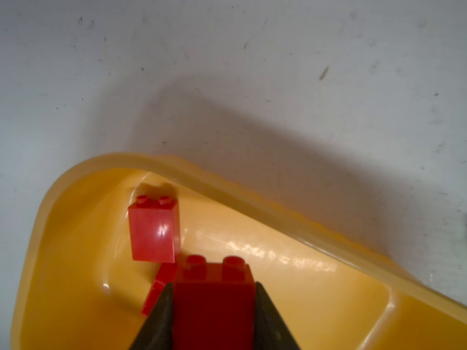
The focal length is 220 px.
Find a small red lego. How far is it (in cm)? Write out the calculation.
Location: (152, 215)
Opposite edges: (153, 199), (155, 262)
Size in the image = √((155 − 153)² + (262 − 199)²) = 63 px
Real size ≈ 4.1 cm
Distance from the camera = focal length × real size / size in the image = 220 × 4.1 / 63 = 14.3 cm
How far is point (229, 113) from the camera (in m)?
0.144
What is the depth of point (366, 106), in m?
0.135
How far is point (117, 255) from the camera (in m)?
0.171
